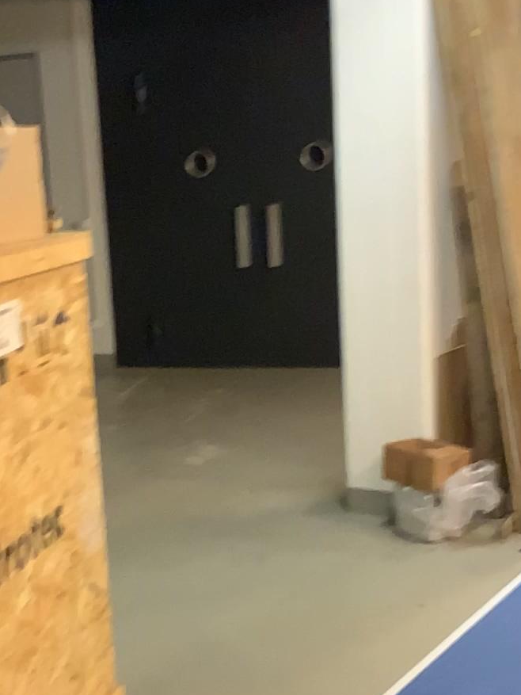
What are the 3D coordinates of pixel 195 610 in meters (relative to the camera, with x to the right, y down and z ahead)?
(-0.23, 0.92, 4.38)

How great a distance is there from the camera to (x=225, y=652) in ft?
13.1

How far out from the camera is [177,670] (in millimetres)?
3871

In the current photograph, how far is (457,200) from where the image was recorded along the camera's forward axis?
5.02 metres

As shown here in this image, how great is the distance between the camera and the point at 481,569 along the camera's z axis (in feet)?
15.1

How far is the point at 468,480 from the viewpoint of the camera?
16.3 ft

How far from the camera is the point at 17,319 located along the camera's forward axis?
2.81 meters

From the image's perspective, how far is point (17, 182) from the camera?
2.82 metres

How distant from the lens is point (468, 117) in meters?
4.95

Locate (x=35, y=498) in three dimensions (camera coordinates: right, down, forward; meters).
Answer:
(-0.52, 0.34, 2.86)

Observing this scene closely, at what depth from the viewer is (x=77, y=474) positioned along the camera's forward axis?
3080mm
